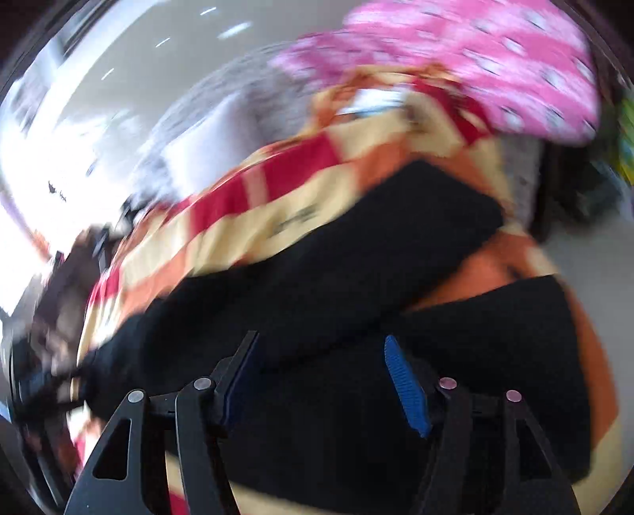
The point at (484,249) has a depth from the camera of 0.14 m.
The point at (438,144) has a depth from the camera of 0.29 m.
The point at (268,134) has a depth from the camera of 0.81 m.
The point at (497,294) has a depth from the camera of 0.12 m.
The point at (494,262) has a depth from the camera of 0.13 m.
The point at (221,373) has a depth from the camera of 0.08 m.
